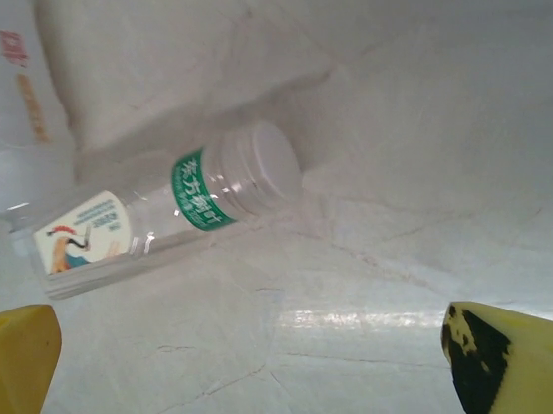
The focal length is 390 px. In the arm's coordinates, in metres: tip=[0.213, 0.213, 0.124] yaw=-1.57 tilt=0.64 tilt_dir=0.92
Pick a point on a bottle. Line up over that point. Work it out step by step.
Bottle: pixel (105, 235)
Spot straight below the gripper: (365, 231)
Error right in the image ≈ -0.110 m
Error up in the image ≈ -0.002 m
Image right, in the arm's axes = (cos(yaw), sin(yaw)) = (cos(-1.57), sin(-1.57)) = (0.001, -1.000)
Image up, in the arm's axes = (-sin(yaw), cos(yaw)) = (1.000, 0.001)
Move = error right * image right + error up * image up = -0.110 * (0.001, -1.000) + (-0.002) * (1.000, 0.001) = (-0.002, 0.110) m
New position = tip + move = (0.213, 0.213) + (-0.002, 0.110) = (0.211, 0.323) m
Distance to move = sqrt((-0.002)^2 + 0.110^2) = 0.110 m
Lined up already (within 0.02 m)? 0.110 >= 0.02, so no
